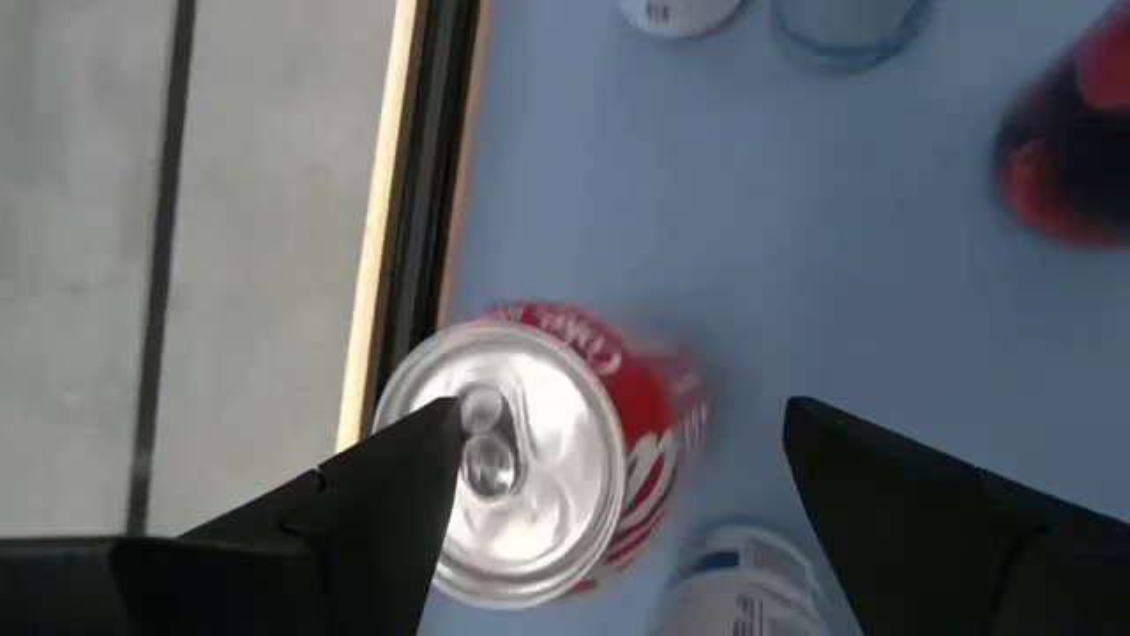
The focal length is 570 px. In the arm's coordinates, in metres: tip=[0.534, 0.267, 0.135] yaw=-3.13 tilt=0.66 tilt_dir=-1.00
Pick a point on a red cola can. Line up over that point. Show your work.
Red cola can: at (528, 449)
Spot straight below the gripper: (622, 419)
Gap right in the picture ≈ -0.010 m
Gap up in the picture ≈ -0.005 m
Picture right, in the arm's axes = (cos(yaw), sin(yaw)) = (cos(-3.13), sin(-3.13)) = (-1.000, -0.012)
Picture up, in the arm's axes = (-sin(yaw), cos(yaw)) = (0.012, -1.000)
Move = gap right × picture right + gap up × picture up = -0.010 × (-1.000, -0.012) + (-0.005) × (0.012, -1.000) = (0.010, 0.005) m
Goal = tip + move = (0.534, 0.267) + (0.010, 0.005) = (0.544, 0.272) m
Distance to move = √(0.010² + 0.005²) = 0.011 m
Lined up before moving (within 0.02 m)? 0.011 < 0.02, so yes
